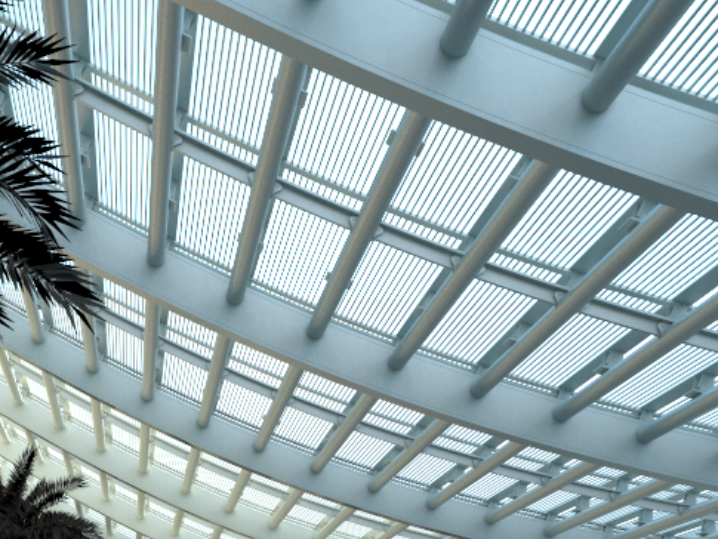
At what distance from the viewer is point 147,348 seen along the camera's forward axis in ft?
57.1

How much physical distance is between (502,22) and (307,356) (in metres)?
6.05

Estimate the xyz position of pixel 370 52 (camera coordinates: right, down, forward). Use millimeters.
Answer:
(51, -1299, 8748)

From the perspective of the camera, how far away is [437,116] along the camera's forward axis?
8.89 meters

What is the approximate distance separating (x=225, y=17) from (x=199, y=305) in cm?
596

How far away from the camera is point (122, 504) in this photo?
31.4m

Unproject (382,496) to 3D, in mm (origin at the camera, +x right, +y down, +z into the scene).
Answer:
(416, 3468, 20217)

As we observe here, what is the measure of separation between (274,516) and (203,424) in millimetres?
5533

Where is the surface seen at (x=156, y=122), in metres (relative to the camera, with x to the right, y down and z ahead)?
(-1.70, -1.20, 11.29)

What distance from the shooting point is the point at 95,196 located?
14.6m

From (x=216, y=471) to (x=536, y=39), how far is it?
15.3 metres

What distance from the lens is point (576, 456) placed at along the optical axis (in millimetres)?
14689

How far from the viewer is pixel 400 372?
1452 centimetres

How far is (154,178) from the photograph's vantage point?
12.3 metres

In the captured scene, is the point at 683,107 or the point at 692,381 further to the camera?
the point at 692,381

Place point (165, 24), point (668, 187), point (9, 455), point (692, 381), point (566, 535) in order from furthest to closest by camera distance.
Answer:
point (9, 455), point (566, 535), point (692, 381), point (165, 24), point (668, 187)

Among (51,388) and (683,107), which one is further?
(51,388)

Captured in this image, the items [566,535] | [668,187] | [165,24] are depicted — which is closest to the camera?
[668,187]

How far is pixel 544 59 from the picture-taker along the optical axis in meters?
8.94

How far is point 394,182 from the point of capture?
418 inches

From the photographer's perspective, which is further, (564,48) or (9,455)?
(9,455)

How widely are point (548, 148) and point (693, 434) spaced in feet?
23.1

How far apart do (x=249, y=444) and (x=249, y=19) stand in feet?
40.0
